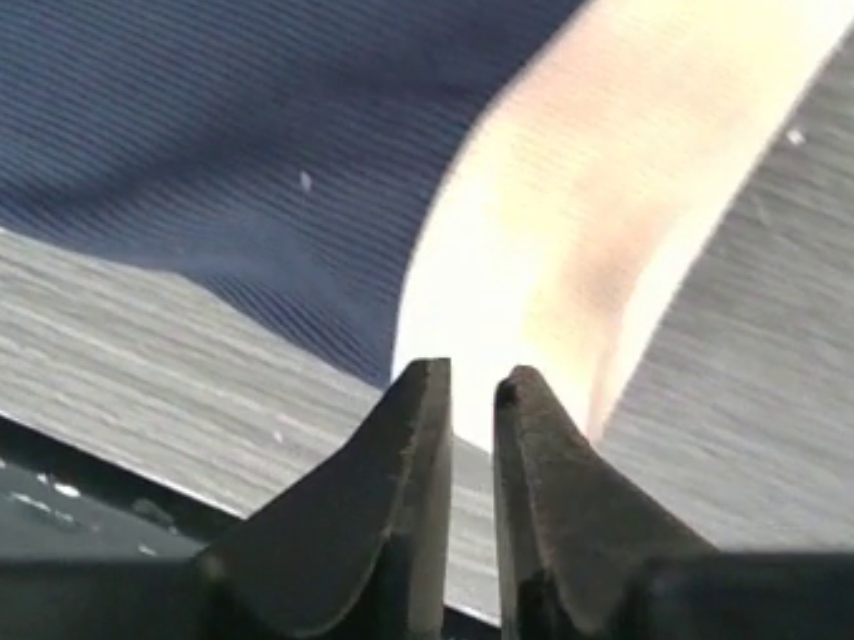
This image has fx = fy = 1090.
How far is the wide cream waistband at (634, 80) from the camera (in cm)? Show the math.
True size ≈ 4.0 cm
Edges: (559, 32), (758, 161)
Size in the image = sqrt((758 - 559)^2 + (161 - 32)^2) = 237 px
Depth = focal length * true size / size in the image = 1090 * 4.0 / 237 = 18.4 cm
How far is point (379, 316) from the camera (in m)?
0.209
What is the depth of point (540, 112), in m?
0.187
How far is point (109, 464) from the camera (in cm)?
25.7
